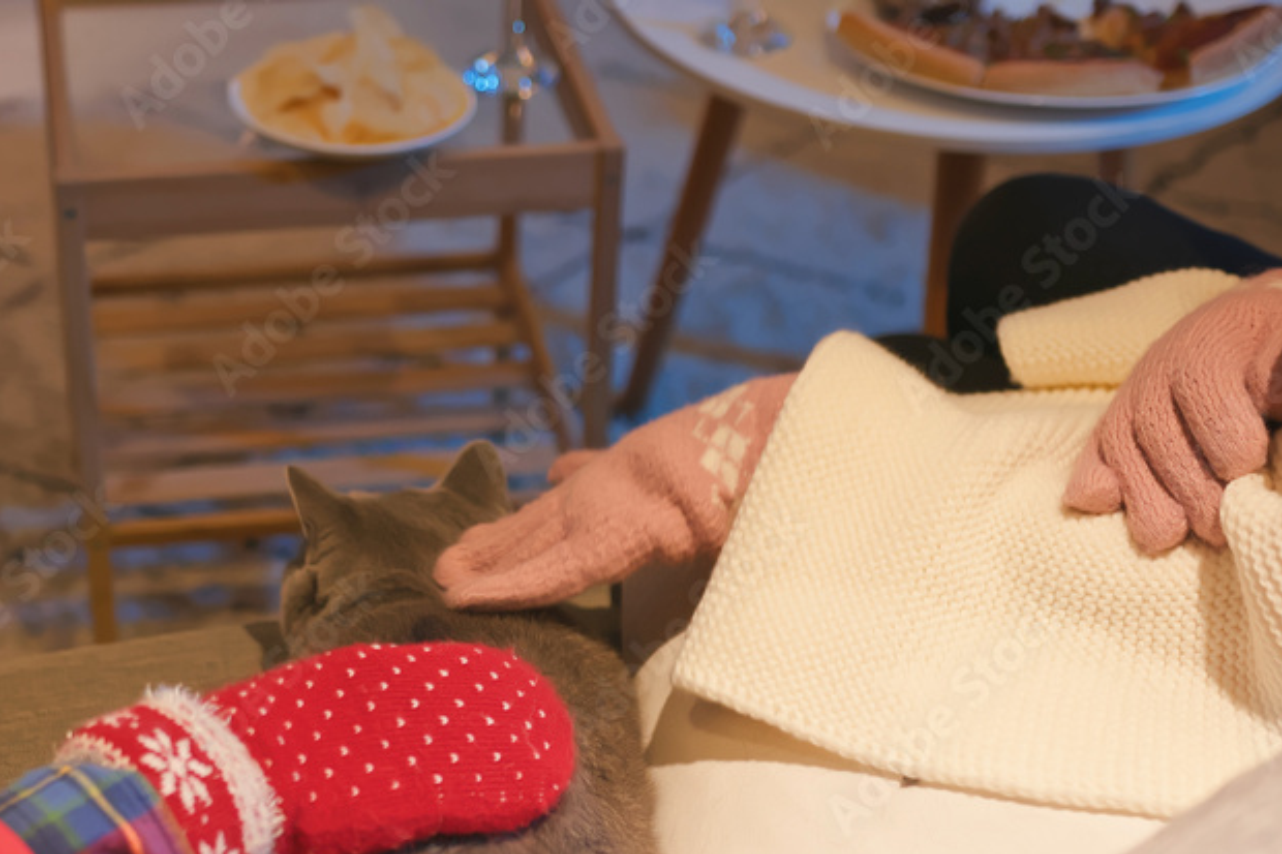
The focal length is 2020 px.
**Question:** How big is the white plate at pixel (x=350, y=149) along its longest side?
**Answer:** Estimated 0.19 meters.

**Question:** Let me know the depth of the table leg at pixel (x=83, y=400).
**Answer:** Roughly 1.70 meters.

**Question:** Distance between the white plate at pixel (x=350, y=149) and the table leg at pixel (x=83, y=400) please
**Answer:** Roughly 0.31 meters.

